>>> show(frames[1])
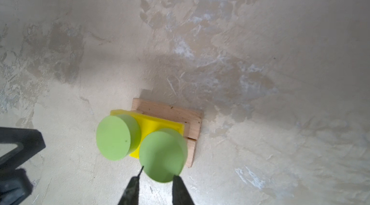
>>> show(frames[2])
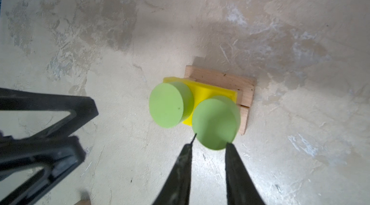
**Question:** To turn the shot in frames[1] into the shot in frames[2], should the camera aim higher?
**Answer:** no

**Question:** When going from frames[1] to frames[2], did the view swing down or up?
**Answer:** down

